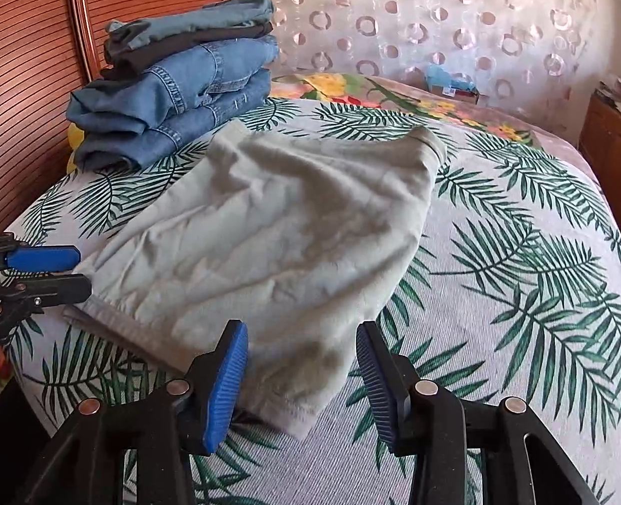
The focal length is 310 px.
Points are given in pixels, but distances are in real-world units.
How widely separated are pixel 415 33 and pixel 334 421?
2202mm

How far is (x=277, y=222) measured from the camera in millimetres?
219

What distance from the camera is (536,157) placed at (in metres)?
0.34

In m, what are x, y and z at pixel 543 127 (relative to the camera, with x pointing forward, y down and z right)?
(1.550, -0.840, 1.573)

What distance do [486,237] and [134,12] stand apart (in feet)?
3.67

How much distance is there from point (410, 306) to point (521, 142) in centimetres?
120.8

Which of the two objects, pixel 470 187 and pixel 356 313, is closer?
pixel 356 313

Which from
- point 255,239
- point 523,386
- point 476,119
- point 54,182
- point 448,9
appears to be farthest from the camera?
point 448,9

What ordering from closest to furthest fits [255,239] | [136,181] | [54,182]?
[255,239], [136,181], [54,182]

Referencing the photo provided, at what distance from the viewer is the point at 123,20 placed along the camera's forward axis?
63.7 cm

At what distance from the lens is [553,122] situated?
4.895 ft

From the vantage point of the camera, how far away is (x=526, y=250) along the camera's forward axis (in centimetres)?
21.1

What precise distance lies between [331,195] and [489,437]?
194mm

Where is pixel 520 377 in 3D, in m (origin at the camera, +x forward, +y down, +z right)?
(0.139, 0.071, 0.120)

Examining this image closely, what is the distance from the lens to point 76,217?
0.804ft

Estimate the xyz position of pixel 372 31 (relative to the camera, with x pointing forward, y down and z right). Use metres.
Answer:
(1.696, -1.478, 0.427)

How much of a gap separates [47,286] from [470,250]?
277 millimetres

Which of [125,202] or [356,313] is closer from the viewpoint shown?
[356,313]

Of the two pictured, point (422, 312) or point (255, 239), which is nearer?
point (422, 312)

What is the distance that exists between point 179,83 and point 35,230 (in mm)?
220

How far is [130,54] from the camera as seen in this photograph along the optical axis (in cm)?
23.7

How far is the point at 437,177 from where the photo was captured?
0.28 meters

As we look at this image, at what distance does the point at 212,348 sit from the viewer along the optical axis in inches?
5.89
